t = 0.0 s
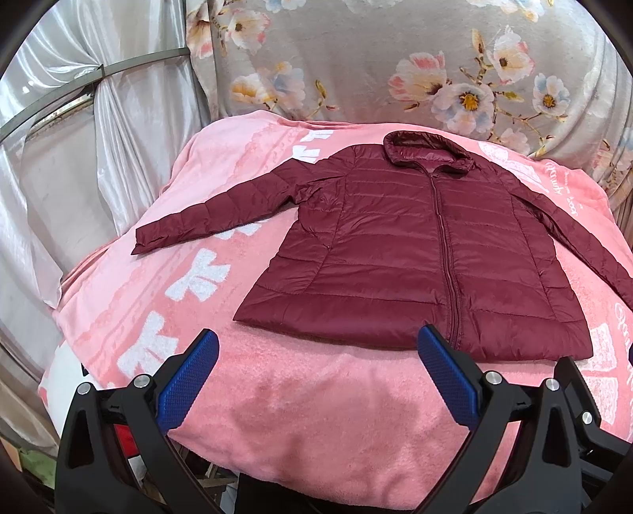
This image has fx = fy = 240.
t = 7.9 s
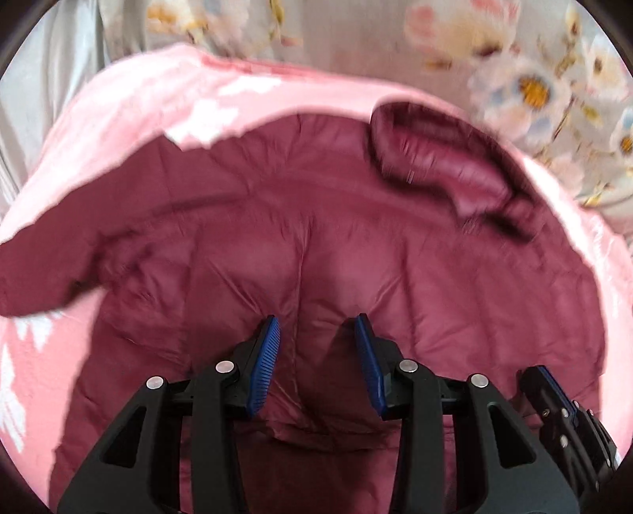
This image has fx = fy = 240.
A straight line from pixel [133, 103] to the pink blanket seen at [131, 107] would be 0.8 cm long.
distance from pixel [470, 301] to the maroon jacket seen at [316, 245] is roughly 12.2 cm
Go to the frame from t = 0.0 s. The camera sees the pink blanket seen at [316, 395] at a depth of 22.4 cm.
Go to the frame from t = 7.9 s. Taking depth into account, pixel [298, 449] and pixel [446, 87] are 50.9 cm apart.
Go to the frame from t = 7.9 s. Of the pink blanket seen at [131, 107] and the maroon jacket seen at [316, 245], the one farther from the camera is the pink blanket.
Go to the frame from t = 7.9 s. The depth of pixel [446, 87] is 30.9 cm.
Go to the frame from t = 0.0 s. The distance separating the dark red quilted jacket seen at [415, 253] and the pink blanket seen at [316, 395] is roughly 22.6 cm.
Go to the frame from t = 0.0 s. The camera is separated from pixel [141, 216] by 57.5 cm.
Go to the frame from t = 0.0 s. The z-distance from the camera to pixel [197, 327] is 29.8 cm.
